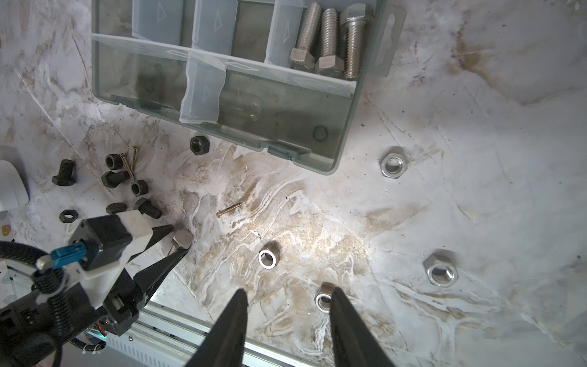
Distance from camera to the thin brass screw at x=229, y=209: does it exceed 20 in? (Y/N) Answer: N.
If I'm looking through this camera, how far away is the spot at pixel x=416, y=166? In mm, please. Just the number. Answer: 192
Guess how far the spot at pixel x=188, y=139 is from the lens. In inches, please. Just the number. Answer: 10.7
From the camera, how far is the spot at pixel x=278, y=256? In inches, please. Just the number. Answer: 10.0
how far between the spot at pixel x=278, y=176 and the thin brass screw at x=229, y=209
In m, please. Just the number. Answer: 0.079
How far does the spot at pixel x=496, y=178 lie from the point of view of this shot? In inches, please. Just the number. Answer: 6.8
